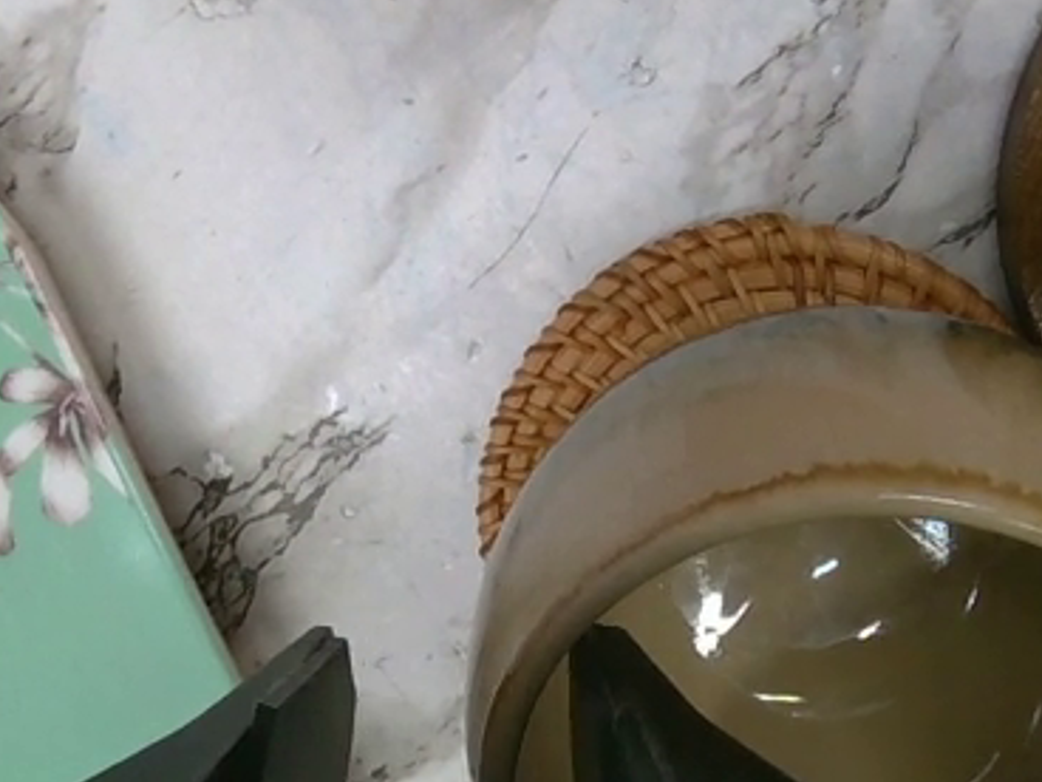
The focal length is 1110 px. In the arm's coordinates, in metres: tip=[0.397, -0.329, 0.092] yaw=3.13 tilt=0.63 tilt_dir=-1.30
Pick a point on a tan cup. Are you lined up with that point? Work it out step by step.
Tan cup: pixel (901, 551)
Where the gripper would land if it went straight down: (543, 507)
Gap right in the picture ≈ 0.064 m
Gap up in the picture ≈ 0.002 m
Picture right, in the arm's axes = (cos(yaw), sin(yaw)) = (cos(3.13), sin(3.13)) = (-1.000, 0.012)
Picture up, in the arm's axes = (-sin(yaw), cos(yaw)) = (-0.012, -1.000)
Move = gap right · picture right + gap up · picture up = 0.064 · (-1.000, 0.012) + 0.002 · (-0.012, -1.000) = (-0.064, -0.001) m
Target = tip + move = (0.397, -0.329) + (-0.064, -0.001) = (0.333, -0.330) m
Distance to move = √((-0.064)² + (-0.001)²) = 0.064 m
Lined up (within 0.02 m)? 0.064 ≥ 0.02, so no
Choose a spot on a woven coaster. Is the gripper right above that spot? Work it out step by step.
Woven coaster: pixel (723, 273)
Where the gripper would land if it went straight down: (543, 507)
Gap right in the picture ≈ 0.032 m
Gap up in the picture ≈ 0.044 m
Picture right, in the arm's axes = (cos(yaw), sin(yaw)) = (cos(3.13), sin(3.13)) = (-1.000, 0.012)
Picture up, in the arm's axes = (-sin(yaw), cos(yaw)) = (-0.012, -1.000)
Move = gap right · picture right + gap up · picture up = 0.032 · (-1.000, 0.012) + 0.044 · (-0.012, -1.000) = (-0.033, -0.044) m
Target = tip + move = (0.397, -0.329) + (-0.033, -0.044) = (0.364, -0.373) m
Distance to move = √((-0.033)² + (-0.044)²) = 0.055 m
Lined up (within 0.02 m)? 0.055 ≥ 0.02, so no
